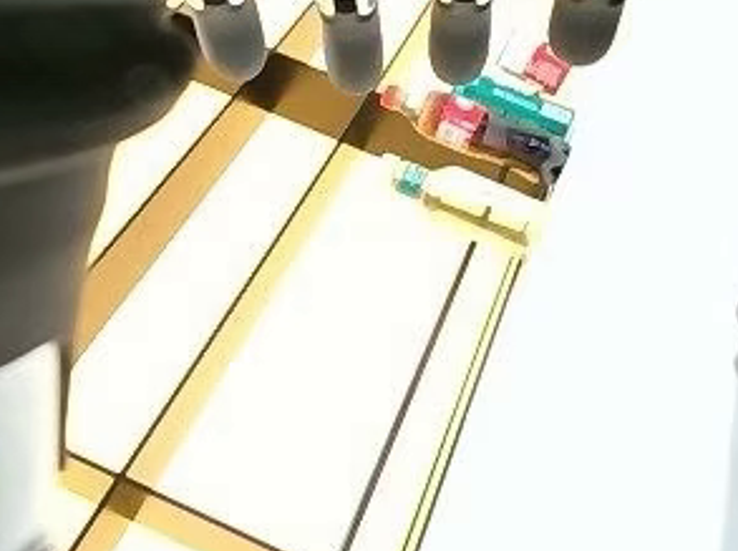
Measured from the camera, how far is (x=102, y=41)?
0.058m

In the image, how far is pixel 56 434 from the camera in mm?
78

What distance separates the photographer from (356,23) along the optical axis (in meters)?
0.162

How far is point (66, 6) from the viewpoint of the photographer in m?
0.055

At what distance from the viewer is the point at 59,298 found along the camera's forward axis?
67 millimetres

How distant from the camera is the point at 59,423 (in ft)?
0.255

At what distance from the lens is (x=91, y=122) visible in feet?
0.190

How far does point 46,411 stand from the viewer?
75 mm

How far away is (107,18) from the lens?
0.190ft
